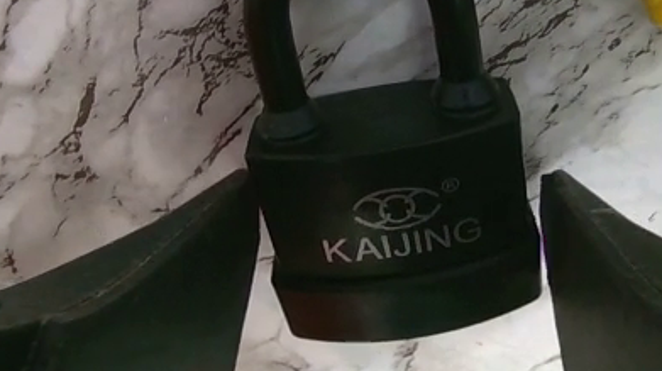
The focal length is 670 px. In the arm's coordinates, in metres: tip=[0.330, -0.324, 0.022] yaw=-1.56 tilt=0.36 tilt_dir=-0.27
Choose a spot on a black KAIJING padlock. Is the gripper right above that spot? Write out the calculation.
Black KAIJING padlock: at (393, 185)
Going straight down, the gripper lands at: (401, 184)
Error right in the picture ≈ -0.003 m
Error up in the picture ≈ 0.016 m
Picture right, in the arm's axes = (cos(yaw), sin(yaw)) = (cos(-1.56), sin(-1.56)) = (0.011, -1.000)
Picture up, in the arm's axes = (-sin(yaw), cos(yaw)) = (1.000, 0.011)
Move = error right * picture right + error up * picture up = -0.003 * (0.011, -1.000) + 0.016 * (1.000, 0.011) = (0.016, 0.003) m
New position = tip + move = (0.330, -0.324) + (0.016, 0.003) = (0.346, -0.321) m
Length of the move = sqrt(0.016^2 + 0.003^2) = 0.016 m
Lined up (within 0.02 m)? 0.016 < 0.02, so yes
